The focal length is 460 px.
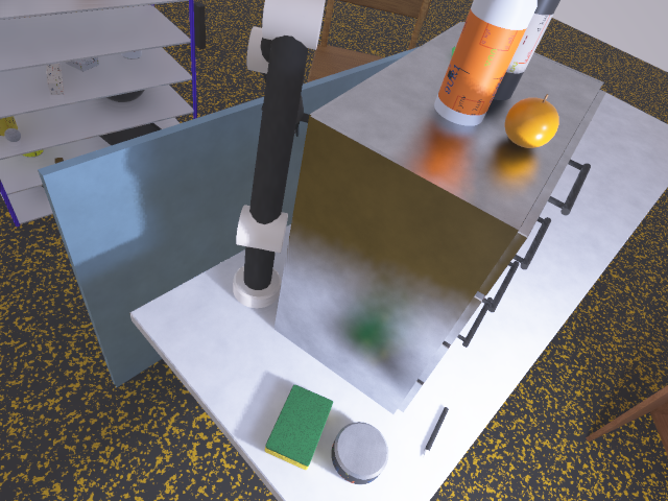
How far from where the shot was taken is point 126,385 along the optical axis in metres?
1.356

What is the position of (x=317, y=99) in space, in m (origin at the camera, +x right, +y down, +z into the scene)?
(-0.041, -0.385, 1.186)

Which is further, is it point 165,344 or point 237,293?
point 237,293

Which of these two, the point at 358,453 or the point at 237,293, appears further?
the point at 237,293

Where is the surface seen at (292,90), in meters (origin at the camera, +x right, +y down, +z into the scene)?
(-0.058, -0.227, 0.657)

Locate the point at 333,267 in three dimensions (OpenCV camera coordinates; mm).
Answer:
(-1, 24, 657)

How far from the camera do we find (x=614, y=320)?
1895mm

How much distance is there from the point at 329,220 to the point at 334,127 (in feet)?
0.431

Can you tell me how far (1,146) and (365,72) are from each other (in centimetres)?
120.2

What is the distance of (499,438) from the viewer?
1.459 meters

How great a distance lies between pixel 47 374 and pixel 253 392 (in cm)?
90.3

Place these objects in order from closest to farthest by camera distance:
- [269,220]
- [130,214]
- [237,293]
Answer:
[269,220], [237,293], [130,214]

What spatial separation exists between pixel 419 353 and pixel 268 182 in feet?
1.114

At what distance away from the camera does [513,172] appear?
529 mm

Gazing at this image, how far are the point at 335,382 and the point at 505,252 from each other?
1.400 feet

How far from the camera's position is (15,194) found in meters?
1.751

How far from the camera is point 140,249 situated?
3.471 feet

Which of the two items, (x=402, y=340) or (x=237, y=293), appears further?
(x=237, y=293)

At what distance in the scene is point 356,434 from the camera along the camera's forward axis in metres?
0.716

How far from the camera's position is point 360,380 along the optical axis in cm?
78.5

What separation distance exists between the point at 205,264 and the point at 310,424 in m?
0.683

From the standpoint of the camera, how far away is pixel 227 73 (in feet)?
8.640

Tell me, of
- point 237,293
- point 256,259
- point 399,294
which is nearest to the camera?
point 399,294
